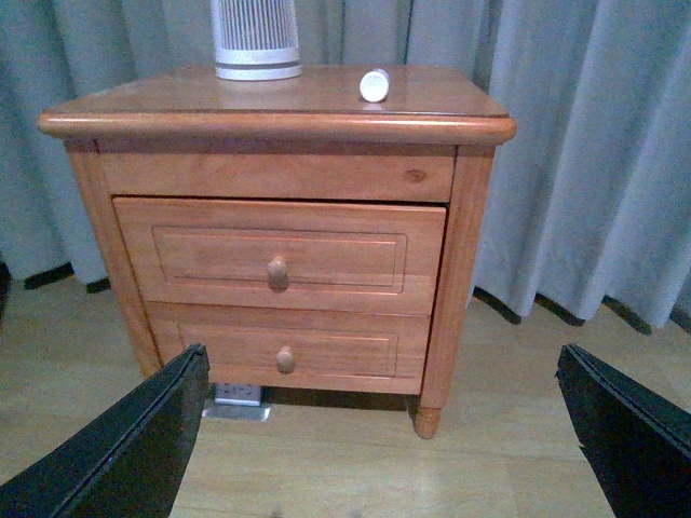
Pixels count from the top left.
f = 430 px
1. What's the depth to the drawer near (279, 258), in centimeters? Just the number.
51.7
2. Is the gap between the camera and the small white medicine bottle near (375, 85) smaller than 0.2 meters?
No.
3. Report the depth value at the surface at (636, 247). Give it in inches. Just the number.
34.0
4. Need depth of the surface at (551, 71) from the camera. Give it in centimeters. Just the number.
71.5
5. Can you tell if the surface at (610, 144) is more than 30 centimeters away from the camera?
Yes.
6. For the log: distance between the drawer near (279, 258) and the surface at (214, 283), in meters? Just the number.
0.097
